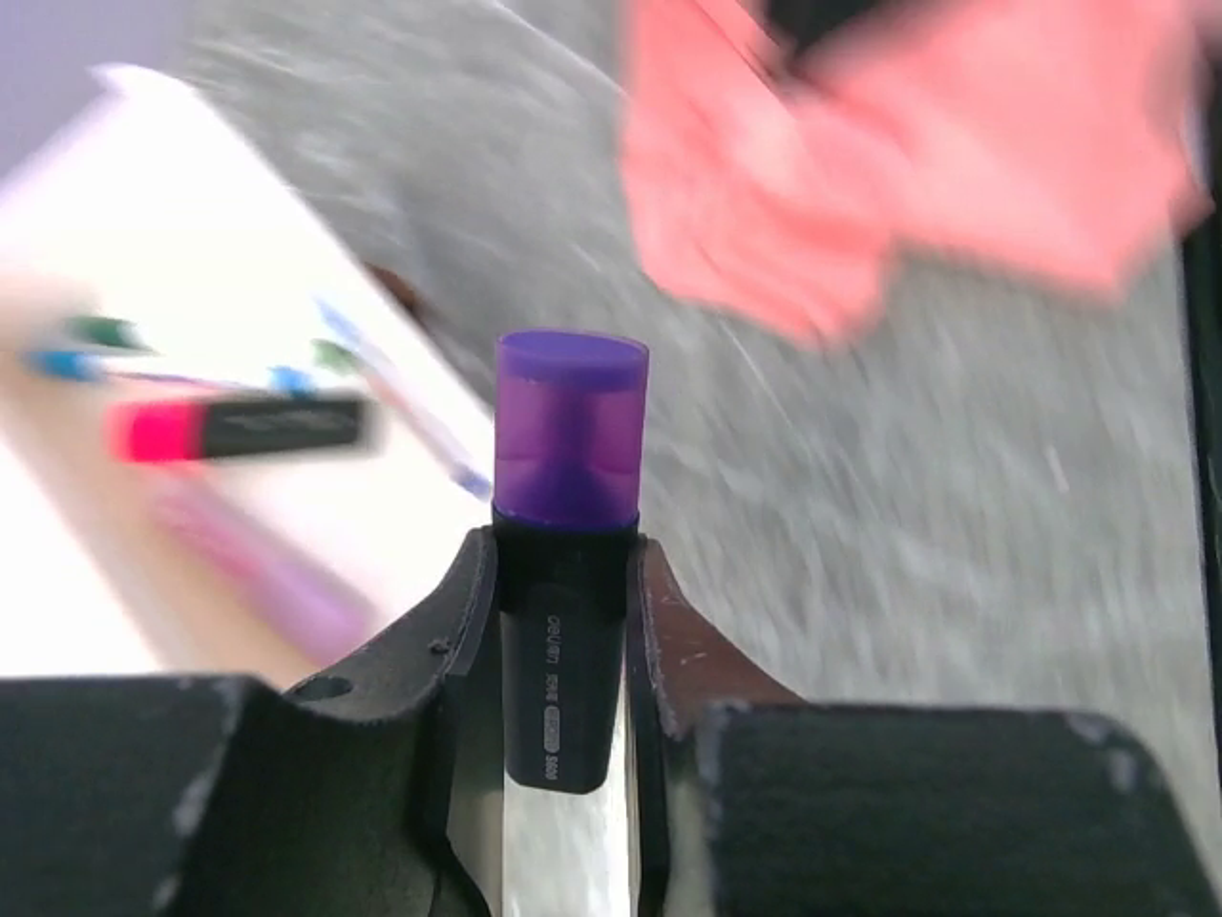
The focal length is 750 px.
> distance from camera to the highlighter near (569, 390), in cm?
About 12.0 centimeters
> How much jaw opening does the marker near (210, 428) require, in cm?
About 2.4 centimeters
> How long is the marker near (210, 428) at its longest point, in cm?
About 11.1 centimeters
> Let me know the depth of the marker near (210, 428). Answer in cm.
About 30.3 centimeters
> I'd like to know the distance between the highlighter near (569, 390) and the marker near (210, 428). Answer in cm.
About 24.0 centimeters
